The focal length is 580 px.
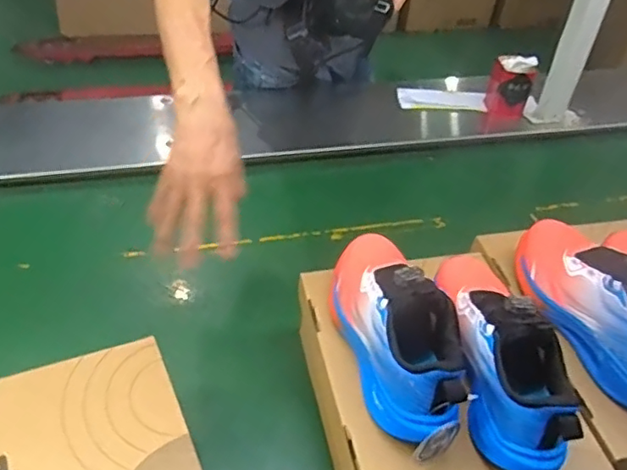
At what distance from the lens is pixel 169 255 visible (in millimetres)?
640

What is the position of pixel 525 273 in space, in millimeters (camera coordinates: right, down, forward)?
(251, 45, 695)

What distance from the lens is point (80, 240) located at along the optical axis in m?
0.860

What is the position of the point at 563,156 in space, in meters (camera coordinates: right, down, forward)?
(0.512, -0.162, 1.206)

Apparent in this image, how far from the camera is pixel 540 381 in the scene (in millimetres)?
559

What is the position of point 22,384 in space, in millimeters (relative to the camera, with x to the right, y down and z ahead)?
(-282, 145, 555)

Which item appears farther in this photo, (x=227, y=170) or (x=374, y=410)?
(x=227, y=170)

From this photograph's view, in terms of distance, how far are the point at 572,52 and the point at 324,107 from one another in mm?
500

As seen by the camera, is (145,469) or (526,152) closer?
(145,469)

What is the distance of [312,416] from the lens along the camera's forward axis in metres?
0.705

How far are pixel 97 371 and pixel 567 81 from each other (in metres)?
0.987

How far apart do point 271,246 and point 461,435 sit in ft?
1.401

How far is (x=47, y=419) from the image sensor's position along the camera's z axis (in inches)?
20.91

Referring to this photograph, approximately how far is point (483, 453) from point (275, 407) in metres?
0.263

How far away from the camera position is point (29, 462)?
0.499 meters

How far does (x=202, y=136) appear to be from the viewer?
2.040 ft

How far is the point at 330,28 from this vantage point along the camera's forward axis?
99.9 centimetres

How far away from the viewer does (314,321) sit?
66.0 cm

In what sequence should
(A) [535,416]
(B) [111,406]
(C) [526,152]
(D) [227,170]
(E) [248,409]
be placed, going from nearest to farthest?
(A) [535,416] → (B) [111,406] → (D) [227,170] → (E) [248,409] → (C) [526,152]

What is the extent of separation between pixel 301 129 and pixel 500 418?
2.832 feet

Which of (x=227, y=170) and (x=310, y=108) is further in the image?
(x=310, y=108)

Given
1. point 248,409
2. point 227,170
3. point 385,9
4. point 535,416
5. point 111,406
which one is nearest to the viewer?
point 535,416

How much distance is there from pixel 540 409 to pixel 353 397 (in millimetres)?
178
